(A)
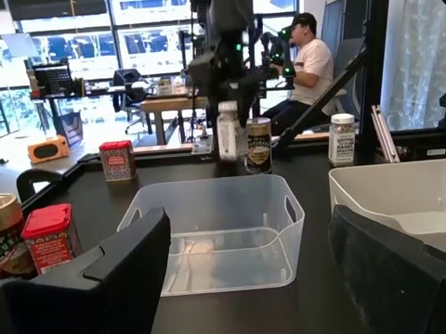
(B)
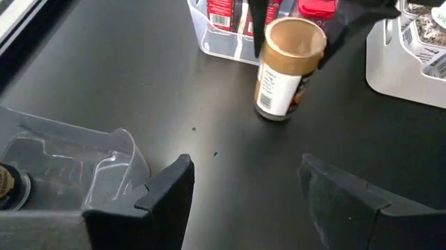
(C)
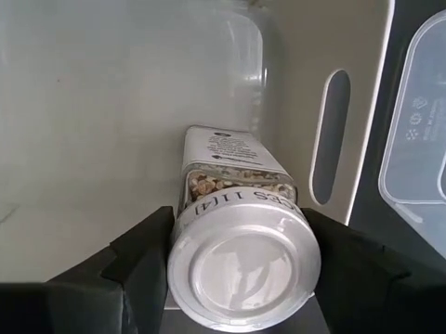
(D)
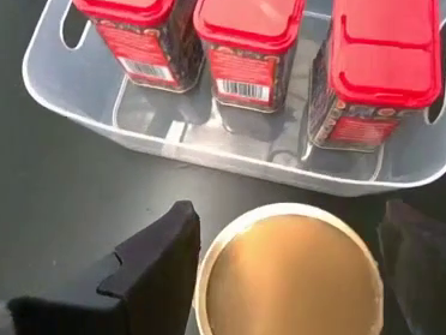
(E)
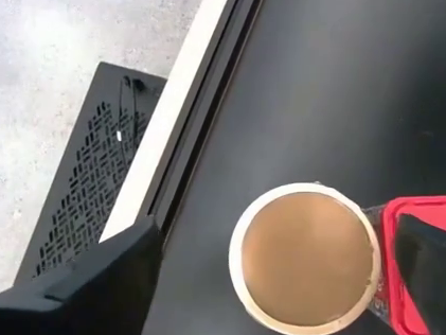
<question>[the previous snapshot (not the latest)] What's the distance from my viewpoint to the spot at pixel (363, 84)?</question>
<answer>159 millimetres</answer>
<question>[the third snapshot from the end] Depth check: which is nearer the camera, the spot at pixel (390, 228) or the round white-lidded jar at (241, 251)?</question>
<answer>the round white-lidded jar at (241, 251)</answer>
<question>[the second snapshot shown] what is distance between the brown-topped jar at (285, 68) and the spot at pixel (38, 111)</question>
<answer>324 millimetres</answer>
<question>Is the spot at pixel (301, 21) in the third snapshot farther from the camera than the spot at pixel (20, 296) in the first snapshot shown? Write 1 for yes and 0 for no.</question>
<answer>1</answer>
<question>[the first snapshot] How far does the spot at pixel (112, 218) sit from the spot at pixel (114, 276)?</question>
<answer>479 millimetres</answer>
